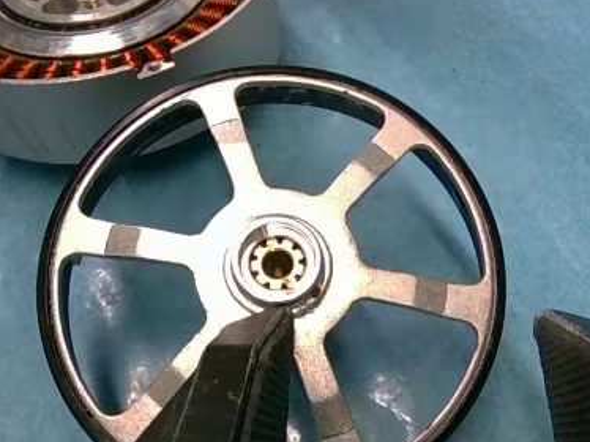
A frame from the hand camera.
The camera sees the spot at (321, 131) at a depth of 6.4 in.
Of the spot at (238, 174) and the spot at (511, 217), the one farther from the camera is the spot at (511, 217).
The spot at (234, 392) lies at a distance from the rotor located at (362, 176) of about 2.2 in.
Of the spot at (234, 392) and the spot at (122, 359), the camera is closer to the spot at (234, 392).
Relative to the camera, the spot at (8, 51) sits at a depth of 5.8 in.
